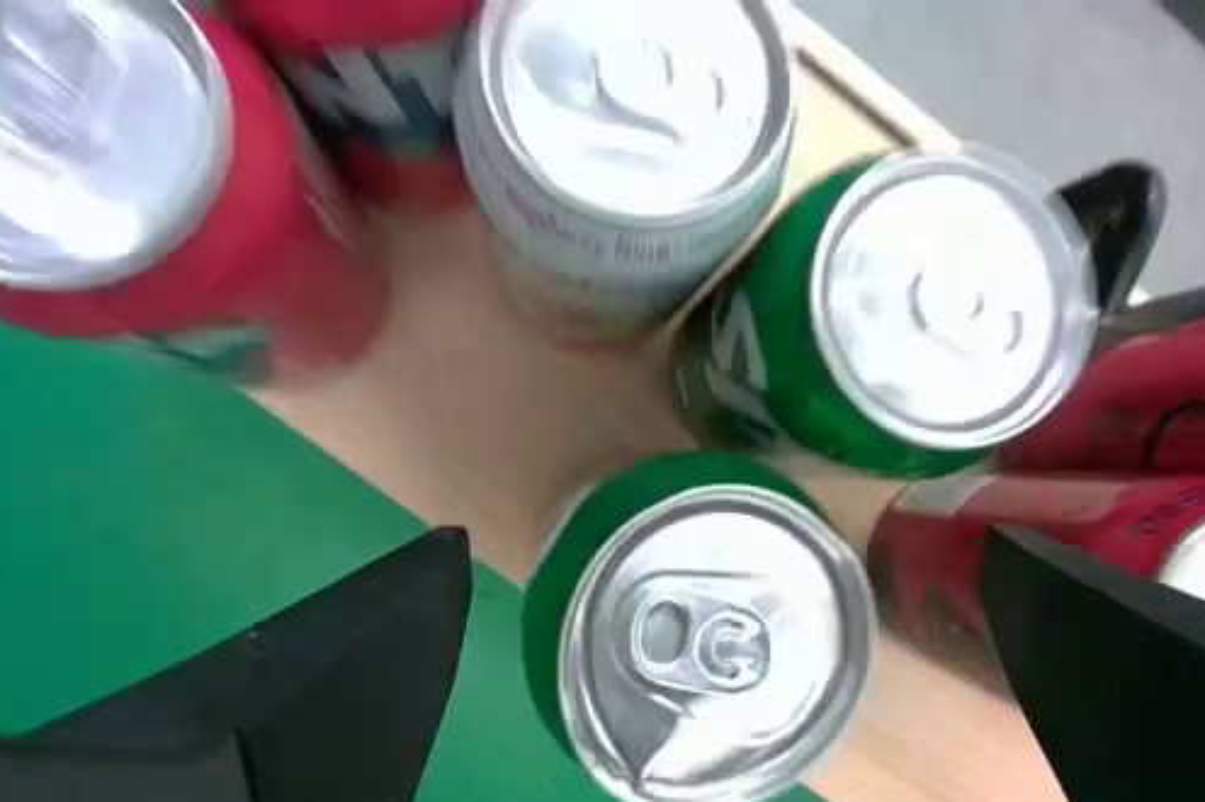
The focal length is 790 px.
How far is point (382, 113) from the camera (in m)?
0.165
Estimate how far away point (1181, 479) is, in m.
0.166
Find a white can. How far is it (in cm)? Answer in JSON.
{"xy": [620, 132], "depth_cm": 13.2}
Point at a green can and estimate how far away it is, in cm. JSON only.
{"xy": [710, 637], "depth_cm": 13.2}
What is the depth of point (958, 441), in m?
0.138
